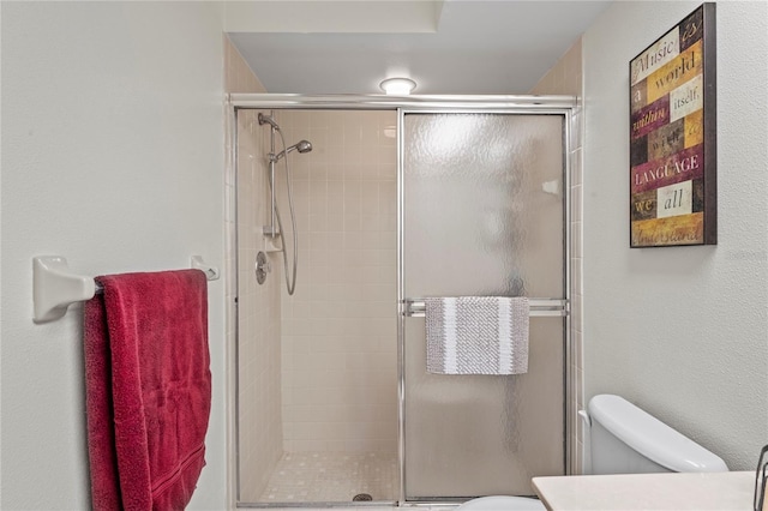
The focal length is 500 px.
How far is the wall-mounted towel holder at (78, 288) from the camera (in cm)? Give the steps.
Opposite edges: (32, 277), (219, 277)
Real size ~ 31.7 cm
Size in pixels = 219 - 32 = 187 px
Depth = focal length * real size / size in pixels = 500 * 31.7 / 187 = 84.8 cm
